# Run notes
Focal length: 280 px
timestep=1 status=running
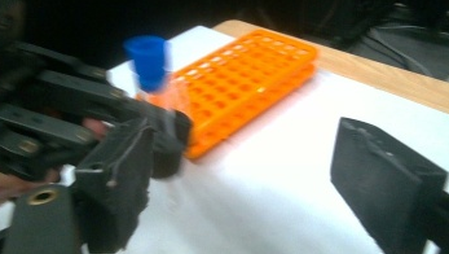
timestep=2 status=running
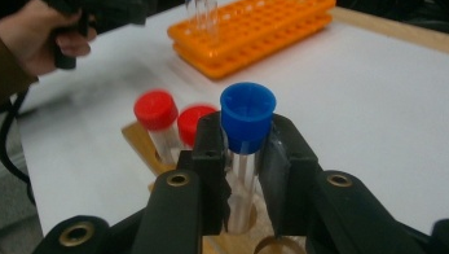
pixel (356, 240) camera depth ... 5 cm.
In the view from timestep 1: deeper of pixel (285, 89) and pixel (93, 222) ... Pixel (285, 89).
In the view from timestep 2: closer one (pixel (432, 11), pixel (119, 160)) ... Pixel (119, 160).
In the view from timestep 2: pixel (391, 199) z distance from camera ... 23 cm.
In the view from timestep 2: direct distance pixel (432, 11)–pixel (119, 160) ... 212 cm.
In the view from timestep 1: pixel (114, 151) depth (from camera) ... 7 cm.
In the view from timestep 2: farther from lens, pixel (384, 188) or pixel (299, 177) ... Pixel (384, 188).
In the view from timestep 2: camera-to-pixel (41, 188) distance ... 28 cm.
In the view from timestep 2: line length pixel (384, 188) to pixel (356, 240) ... 22 cm.
